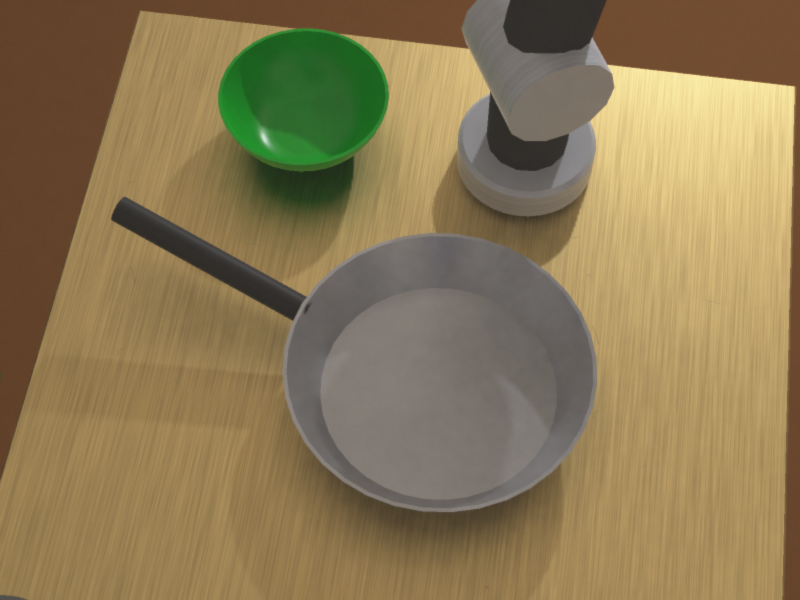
### In terms of distance to the camera, which is greater: the bowl @ [303, 98] or point [381, 486]?
The bowl @ [303, 98]

### Work out how far the pan @ [421, 363] is from the camera's viewpoint.
1.2 metres

### How far off is point [578, 173] from whoever took this picture?
1.3 metres

